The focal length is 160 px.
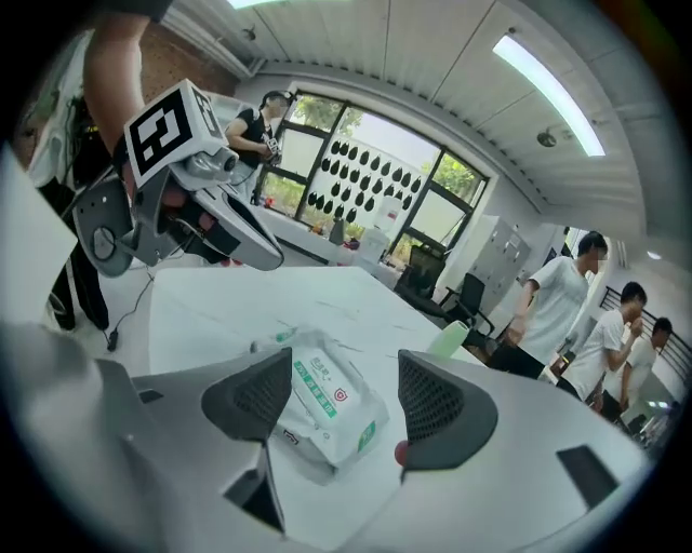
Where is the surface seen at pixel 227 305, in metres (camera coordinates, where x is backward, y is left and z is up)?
(-0.254, 0.214, -0.059)

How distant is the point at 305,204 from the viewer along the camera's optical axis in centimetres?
260.4

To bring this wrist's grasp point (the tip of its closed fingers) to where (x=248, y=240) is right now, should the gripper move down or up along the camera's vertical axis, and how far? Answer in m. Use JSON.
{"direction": "up", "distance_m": 0.083}

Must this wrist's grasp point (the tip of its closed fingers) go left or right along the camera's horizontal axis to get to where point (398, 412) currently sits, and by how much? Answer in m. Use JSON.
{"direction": "right", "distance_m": 0.095}

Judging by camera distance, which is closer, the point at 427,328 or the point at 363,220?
the point at 427,328

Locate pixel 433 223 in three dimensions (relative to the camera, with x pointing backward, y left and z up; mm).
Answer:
(-2489, -1458, 830)

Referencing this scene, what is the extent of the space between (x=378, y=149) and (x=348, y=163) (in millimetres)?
529

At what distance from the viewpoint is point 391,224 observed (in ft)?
6.720

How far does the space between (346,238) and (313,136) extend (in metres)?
1.816

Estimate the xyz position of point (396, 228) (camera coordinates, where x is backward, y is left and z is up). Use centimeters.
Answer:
(-256.5, -82.2, 72.3)

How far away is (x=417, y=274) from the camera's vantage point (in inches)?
76.89

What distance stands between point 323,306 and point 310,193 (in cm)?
260.7

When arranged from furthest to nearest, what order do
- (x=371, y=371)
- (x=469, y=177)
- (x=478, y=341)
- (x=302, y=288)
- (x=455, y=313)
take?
(x=469, y=177) > (x=455, y=313) > (x=478, y=341) > (x=302, y=288) > (x=371, y=371)

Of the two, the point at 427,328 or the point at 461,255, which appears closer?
the point at 427,328

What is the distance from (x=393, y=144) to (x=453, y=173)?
1.093 metres

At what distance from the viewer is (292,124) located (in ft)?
6.923

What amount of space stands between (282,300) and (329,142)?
9.328ft

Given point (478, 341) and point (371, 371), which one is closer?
point (371, 371)

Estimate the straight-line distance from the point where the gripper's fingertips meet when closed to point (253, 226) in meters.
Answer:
0.155

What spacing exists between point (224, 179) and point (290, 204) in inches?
111.29

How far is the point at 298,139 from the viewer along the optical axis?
222.2 cm

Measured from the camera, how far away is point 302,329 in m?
0.256

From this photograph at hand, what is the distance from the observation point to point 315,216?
2.658 m

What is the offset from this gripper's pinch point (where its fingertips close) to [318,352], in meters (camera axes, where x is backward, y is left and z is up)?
(-0.130, 0.036, -0.072)

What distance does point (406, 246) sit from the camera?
2.670 meters

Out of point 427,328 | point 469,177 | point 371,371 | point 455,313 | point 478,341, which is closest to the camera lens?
point 371,371

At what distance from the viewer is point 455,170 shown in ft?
6.927
